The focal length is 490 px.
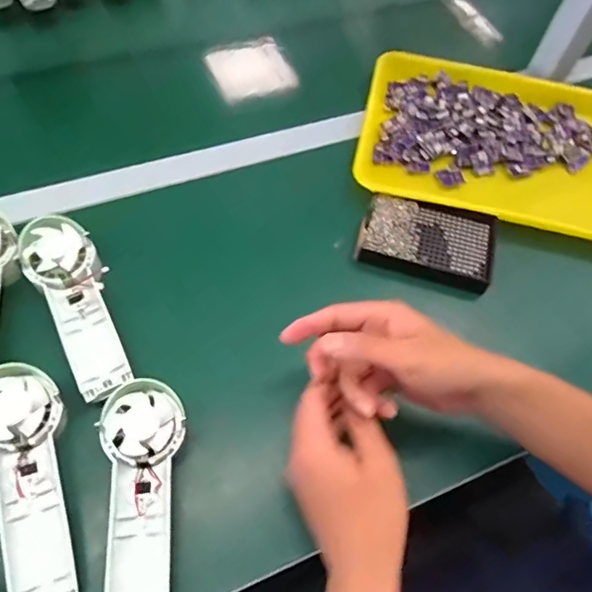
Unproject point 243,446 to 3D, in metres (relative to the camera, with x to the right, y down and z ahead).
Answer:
(-0.057, 0.162, 0.528)

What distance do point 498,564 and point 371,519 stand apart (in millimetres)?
185

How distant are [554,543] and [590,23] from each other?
22.87 inches

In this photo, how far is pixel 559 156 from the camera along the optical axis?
0.582 m

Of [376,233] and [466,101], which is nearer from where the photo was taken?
[376,233]

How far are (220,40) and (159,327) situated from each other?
0.587m

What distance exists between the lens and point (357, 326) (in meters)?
0.368

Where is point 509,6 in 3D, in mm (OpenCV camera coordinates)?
(378, -513, 852)

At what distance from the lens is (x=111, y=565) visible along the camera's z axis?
1.142 feet

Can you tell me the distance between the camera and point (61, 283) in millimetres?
451

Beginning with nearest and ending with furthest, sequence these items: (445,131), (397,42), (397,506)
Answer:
(397,506) → (445,131) → (397,42)

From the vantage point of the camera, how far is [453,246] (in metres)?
0.512

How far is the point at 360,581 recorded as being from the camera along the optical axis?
0.310 m

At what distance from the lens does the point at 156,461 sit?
1.254 ft

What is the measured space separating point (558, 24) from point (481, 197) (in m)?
0.286

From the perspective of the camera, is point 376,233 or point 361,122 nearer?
point 376,233

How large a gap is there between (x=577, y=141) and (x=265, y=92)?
56.5 cm

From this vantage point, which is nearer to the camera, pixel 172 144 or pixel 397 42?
pixel 397 42

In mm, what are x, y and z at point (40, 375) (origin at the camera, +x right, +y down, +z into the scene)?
(-202, 63, 389)

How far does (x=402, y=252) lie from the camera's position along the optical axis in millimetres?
501

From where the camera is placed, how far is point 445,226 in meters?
0.521

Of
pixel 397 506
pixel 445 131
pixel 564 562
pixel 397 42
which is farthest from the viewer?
pixel 397 42

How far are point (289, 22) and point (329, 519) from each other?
79.2 centimetres
